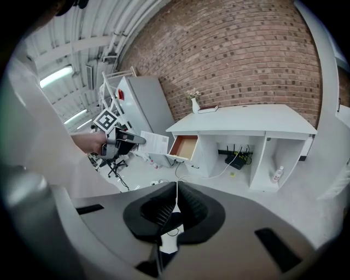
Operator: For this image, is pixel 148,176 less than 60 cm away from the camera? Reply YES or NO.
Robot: NO
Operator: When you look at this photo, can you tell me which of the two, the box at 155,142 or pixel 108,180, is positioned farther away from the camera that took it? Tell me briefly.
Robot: My answer is pixel 108,180.
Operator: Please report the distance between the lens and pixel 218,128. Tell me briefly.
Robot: It's about 57.3 cm away.
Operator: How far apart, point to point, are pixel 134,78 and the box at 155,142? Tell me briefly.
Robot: They're about 111.3 cm apart.
